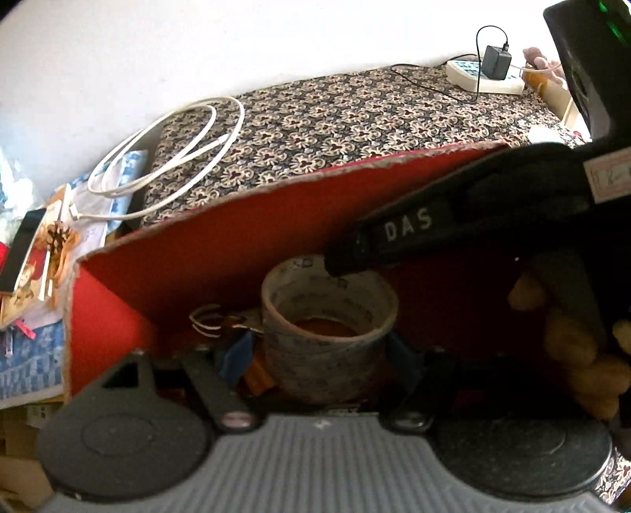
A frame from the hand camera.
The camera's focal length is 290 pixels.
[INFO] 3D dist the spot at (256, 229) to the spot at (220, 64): 17.5 inches
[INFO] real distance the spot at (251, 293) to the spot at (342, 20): 19.9 inches
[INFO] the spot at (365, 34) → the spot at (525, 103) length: 13.7 inches
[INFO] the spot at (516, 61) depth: 18.4 inches
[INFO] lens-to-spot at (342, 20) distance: 15.7 inches
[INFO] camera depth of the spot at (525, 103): 16.8 inches
